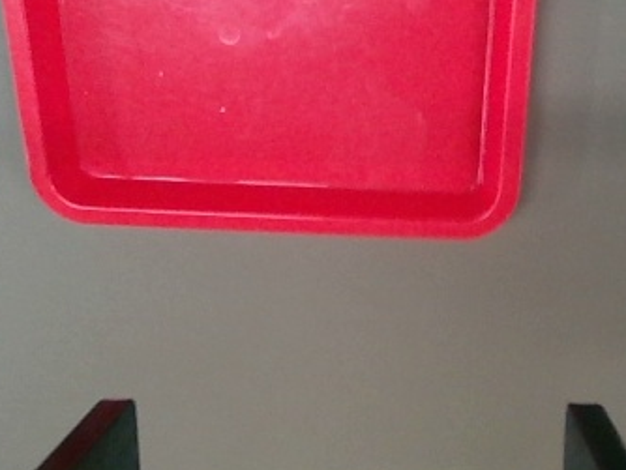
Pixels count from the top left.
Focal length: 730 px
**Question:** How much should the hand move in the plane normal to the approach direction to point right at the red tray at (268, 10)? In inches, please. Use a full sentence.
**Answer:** In the tool frame, pointing the fingers straight at the red tray at (268, 10) calls for a shift of 2.9 in to the left and 5.5 in up.

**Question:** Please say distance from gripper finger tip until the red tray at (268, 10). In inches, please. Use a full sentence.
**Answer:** The separation between the fingertips and the red tray at (268, 10) measures 14.3 in.

